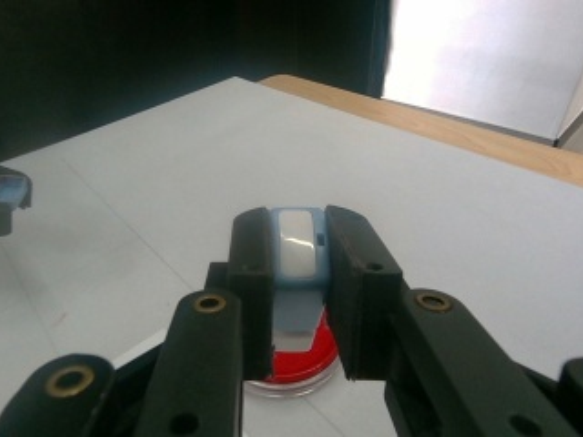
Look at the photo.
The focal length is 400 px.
Pick the farther one: the spot at pixel (407, 206) or the spot at pixel (234, 50). -> the spot at pixel (234, 50)
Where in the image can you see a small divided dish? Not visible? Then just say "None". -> None
Determine whether the red dish is located at a distance greater than 51 cm from the camera. Write 1 for yes and 0 for no. Not visible? Then just say "None". -> 0
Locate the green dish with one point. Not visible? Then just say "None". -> None
For my depth test, please say which of the spot at pixel (50, 323) and the spot at pixel (430, 142) is the farther object. -> the spot at pixel (430, 142)
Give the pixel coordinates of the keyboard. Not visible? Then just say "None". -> None
